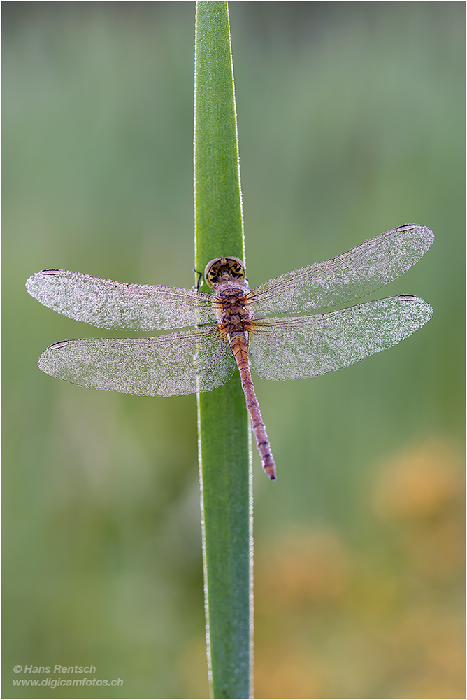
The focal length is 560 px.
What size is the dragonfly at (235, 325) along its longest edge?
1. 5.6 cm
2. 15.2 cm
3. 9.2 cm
1. 5.6 cm
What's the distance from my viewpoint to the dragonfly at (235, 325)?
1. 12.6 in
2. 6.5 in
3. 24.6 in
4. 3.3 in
4. 3.3 in
